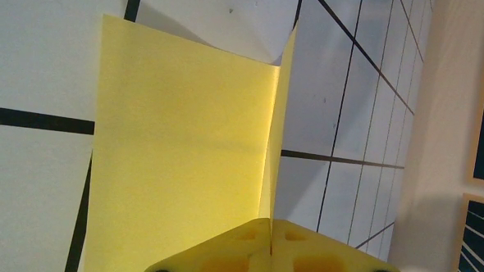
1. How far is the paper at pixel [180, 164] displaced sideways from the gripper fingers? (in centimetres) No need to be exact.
left by 3 cm
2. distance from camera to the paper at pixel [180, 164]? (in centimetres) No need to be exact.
approximately 12 cm
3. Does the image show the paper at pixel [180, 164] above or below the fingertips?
above
